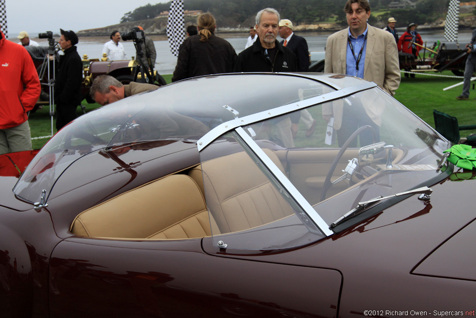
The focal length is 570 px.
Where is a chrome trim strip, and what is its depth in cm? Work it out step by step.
Pixel: (278, 112)
Endpoints: (196, 142), (375, 83)
Apparent size = √((375 - 196)² + (142 - 83)²) = 188 px
True size ≈ 90.9 cm
Depth = focal length · true size / apparent size = 570 · 90.9 / 188 = 275.6 cm
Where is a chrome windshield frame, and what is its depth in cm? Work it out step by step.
Pixel: (261, 153)
Endpoints: (197, 143), (375, 86)
Apparent size = √((375 - 197)² + (143 - 86)²) = 187 px
True size ≈ 86.7 cm
Depth = focal length · true size / apparent size = 570 · 86.7 / 187 = 264.3 cm
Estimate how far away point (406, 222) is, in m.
2.417
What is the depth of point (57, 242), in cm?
275.5
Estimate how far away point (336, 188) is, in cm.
273.0
